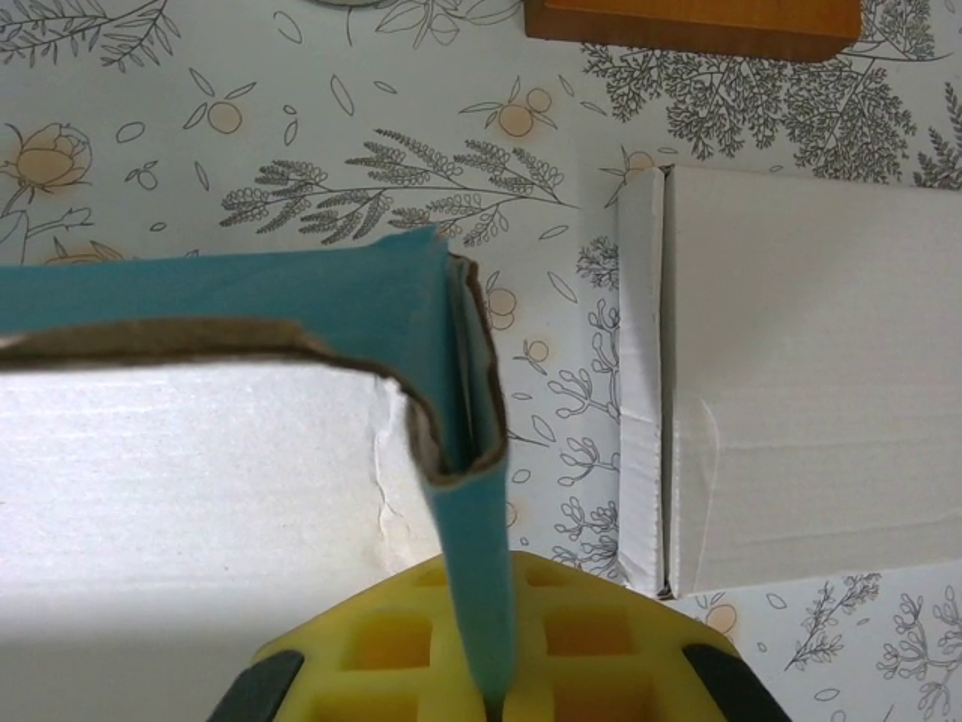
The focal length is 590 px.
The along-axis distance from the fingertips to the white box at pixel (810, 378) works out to 0.09m.
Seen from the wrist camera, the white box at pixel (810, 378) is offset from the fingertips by 0.10m to the right.
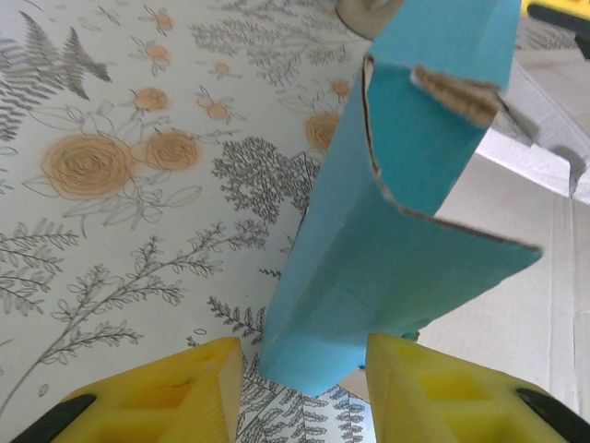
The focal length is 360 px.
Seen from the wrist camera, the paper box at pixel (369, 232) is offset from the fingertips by 0.01m to the right.
